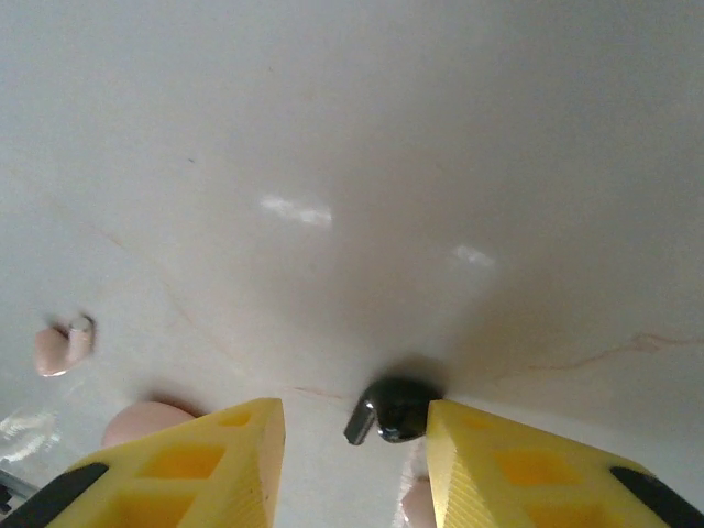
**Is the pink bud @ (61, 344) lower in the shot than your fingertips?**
No.

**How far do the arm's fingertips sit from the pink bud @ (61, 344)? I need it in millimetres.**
The gap from the gripper tips to the pink bud @ (61, 344) is around 115mm.

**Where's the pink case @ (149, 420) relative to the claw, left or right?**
To bring the tool in line with the pink case @ (149, 420), nudge it left.

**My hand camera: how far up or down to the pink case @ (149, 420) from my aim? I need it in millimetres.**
The end-effector-frame vertical offset from the gripper line to the pink case @ (149, 420) comes out to 38mm down.

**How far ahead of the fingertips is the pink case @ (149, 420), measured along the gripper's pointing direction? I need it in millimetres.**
Ignoring sideways offset, the pink case @ (149, 420) is ahead of the fingertips along the approach axis by 34mm.

